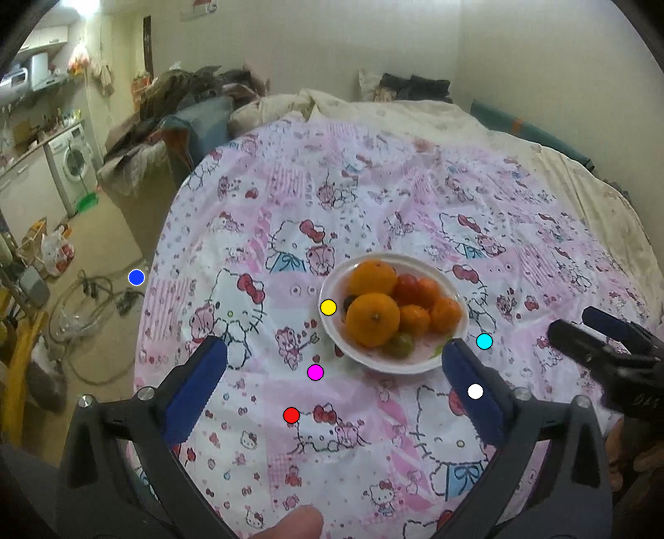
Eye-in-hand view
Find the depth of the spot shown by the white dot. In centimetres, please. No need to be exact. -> 7 centimeters
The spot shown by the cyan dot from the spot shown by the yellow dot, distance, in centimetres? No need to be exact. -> 21 centimeters
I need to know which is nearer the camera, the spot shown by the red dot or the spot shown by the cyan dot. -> The spot shown by the red dot
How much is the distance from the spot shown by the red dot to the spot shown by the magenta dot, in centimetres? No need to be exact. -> 6 centimeters
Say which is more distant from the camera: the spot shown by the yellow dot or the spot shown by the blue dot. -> The spot shown by the blue dot
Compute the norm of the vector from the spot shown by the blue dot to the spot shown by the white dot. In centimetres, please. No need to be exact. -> 133 centimeters
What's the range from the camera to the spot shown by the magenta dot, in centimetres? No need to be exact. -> 26 centimeters
